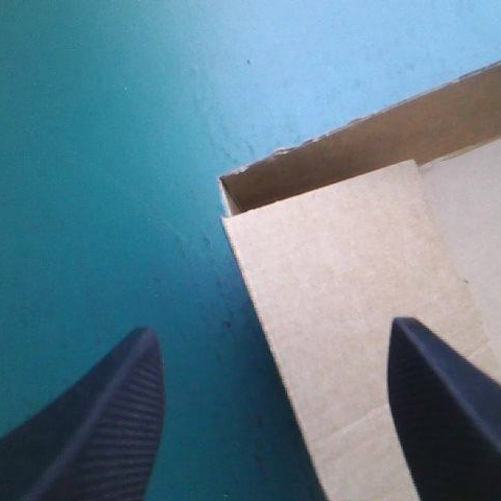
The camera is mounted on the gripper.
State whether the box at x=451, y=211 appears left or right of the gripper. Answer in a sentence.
Horizontally, the box is offset from the gripper to the right.

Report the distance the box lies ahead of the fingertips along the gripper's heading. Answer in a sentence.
The along-axis distance from the fingertips to the box works out to 19.1 centimeters.

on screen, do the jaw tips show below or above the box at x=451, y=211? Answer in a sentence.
The jaw tips appear below the box at x=451, y=211 in the picture.

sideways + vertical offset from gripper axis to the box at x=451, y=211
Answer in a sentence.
Aligning the claw with the box at x=451, y=211 in the gripper's own frame takes 10.9 centimeters to the right and 3.1 centimeters down.

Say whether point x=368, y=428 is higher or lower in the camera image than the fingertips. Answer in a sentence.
In the camera image, point x=368, y=428 appears lower than the fingertips.

